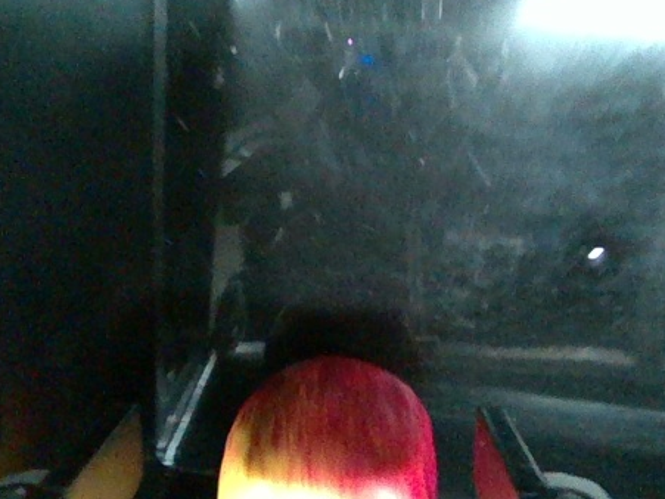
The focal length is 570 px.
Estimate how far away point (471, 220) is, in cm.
19.5
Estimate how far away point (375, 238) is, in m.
0.20
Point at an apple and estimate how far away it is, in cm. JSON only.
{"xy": [328, 480], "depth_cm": 15.7}
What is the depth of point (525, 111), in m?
0.18
